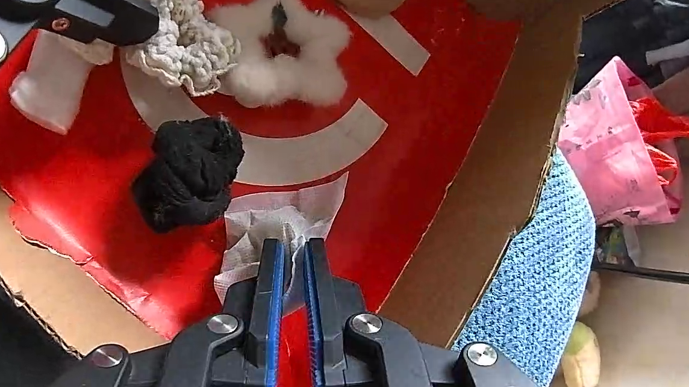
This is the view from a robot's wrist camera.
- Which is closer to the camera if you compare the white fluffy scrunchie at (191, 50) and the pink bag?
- The white fluffy scrunchie
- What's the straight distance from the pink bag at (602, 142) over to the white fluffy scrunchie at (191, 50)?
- Approximately 692 mm
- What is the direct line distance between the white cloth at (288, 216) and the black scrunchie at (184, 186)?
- Approximately 45 mm
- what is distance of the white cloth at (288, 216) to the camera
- Approximately 142 mm
